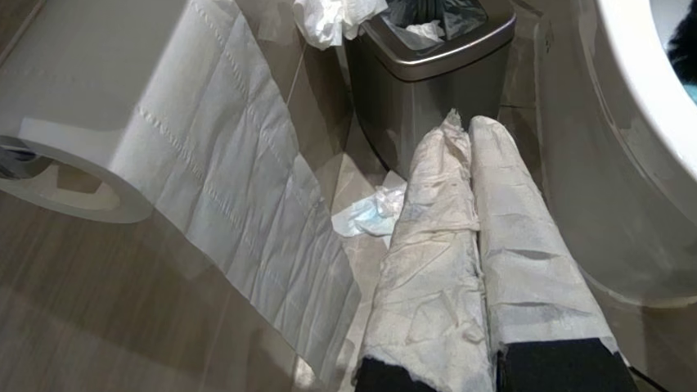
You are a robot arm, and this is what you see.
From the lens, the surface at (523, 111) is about 98.0 centimeters away.
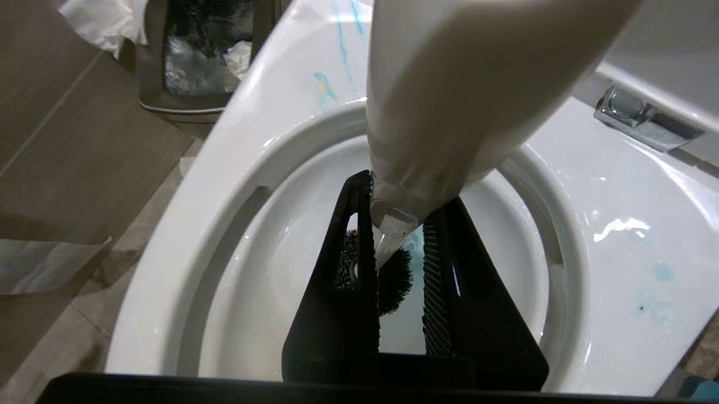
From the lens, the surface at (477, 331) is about 7.4 centimeters away.
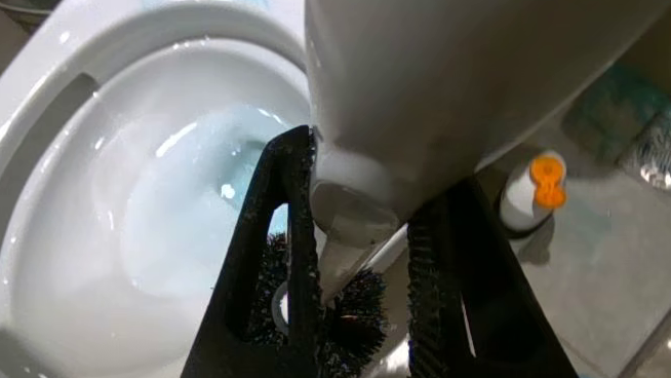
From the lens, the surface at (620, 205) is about 91.5 centimeters away.
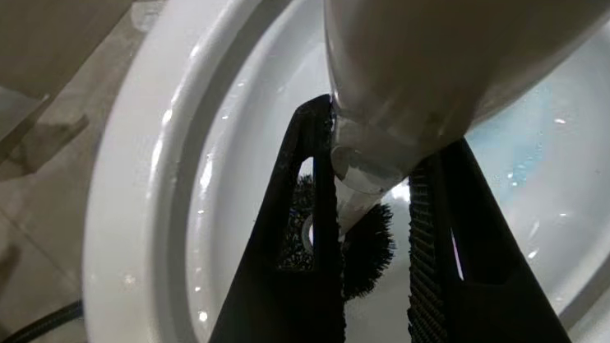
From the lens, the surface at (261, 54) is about 39.5 centimeters away.
